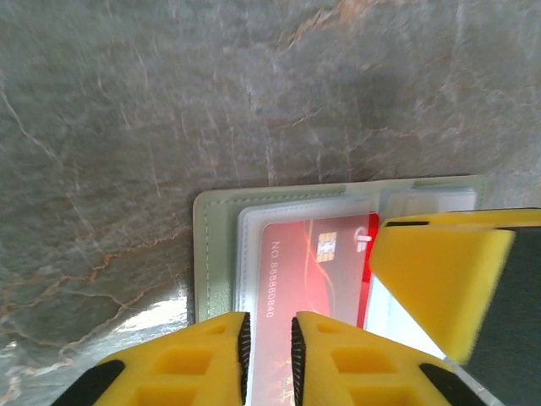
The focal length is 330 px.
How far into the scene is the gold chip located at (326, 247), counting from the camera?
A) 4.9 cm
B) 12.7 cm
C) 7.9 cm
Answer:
B
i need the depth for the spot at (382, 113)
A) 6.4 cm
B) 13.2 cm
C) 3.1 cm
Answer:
B
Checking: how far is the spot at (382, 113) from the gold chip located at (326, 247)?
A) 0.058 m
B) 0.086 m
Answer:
A
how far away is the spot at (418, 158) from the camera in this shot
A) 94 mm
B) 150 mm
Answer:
B
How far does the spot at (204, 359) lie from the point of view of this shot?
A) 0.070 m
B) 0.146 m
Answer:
A
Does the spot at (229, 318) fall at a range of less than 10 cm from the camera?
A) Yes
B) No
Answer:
A
